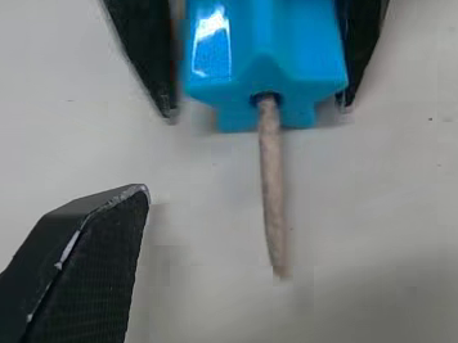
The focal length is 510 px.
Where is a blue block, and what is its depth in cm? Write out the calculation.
Position in the image: (263, 27)
Opposite edges: (187, 38), (339, 31)
Apparent span = √((339 - 187)² + (38 - 31)²) = 152 px
True span ≈ 3.1 cm
Depth = focal length × true span / apparent span = 510 × 3.1 / 152 = 10.4 cm
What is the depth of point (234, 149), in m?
0.116
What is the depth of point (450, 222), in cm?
11.0
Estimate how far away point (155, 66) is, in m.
0.108
